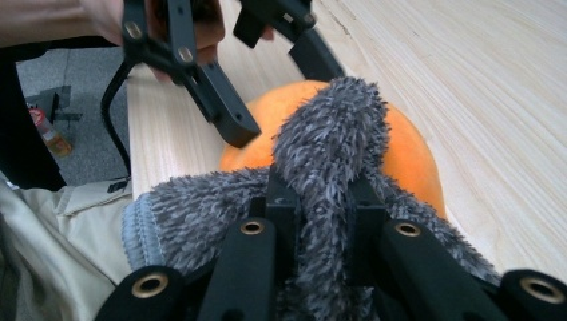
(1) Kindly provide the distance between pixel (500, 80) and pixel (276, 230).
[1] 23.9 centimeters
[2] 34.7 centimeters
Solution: 2
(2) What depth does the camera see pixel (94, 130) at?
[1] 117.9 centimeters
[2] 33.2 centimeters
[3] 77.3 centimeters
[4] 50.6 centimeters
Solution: 1
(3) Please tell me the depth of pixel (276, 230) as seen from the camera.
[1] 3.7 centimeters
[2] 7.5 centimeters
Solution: 2
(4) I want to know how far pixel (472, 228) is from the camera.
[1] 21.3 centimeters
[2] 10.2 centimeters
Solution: 1
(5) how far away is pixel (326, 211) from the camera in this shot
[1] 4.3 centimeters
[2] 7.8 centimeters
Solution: 2
